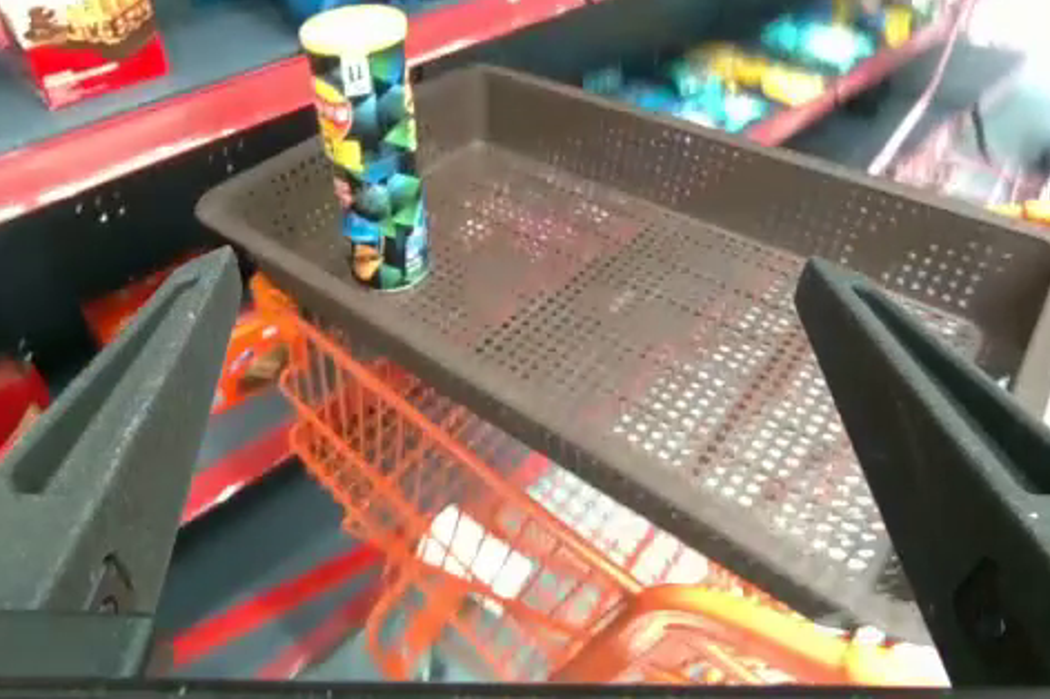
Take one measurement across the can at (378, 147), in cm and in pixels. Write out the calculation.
True size ≈ 5.8 cm
Endpoints: (328, 153), (414, 144)
Size in pixels = √((414 - 328)² + (153 - 144)²) = 86 px
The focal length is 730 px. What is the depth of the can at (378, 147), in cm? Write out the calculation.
Depth = focal length · true size / size in pixels = 730 · 5.8 / 86 = 49.2 cm
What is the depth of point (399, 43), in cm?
45.2
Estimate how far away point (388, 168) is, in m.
0.498
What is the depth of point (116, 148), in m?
0.552
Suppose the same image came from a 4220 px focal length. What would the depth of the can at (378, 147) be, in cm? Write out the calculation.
Depth = focal length · true size / size in pixels = 4220 · 5.8 / 86 = 284.6 cm
